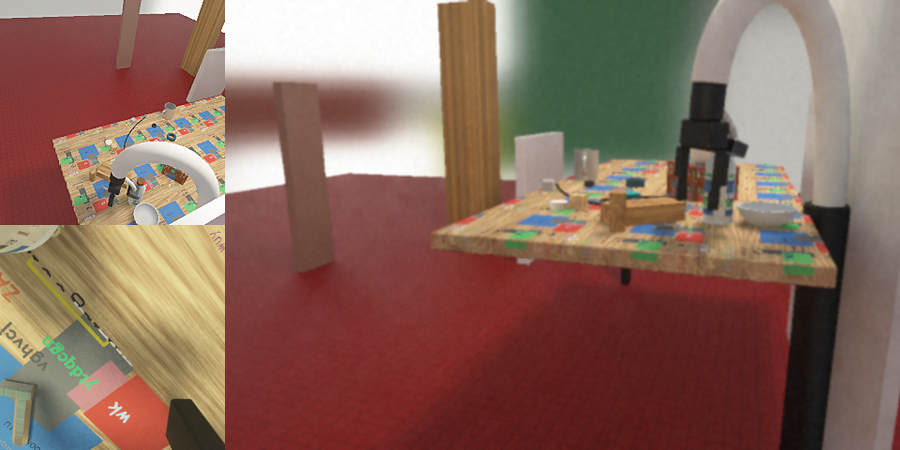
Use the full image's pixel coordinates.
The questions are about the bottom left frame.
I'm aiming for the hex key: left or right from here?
Left

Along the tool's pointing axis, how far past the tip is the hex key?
39 mm

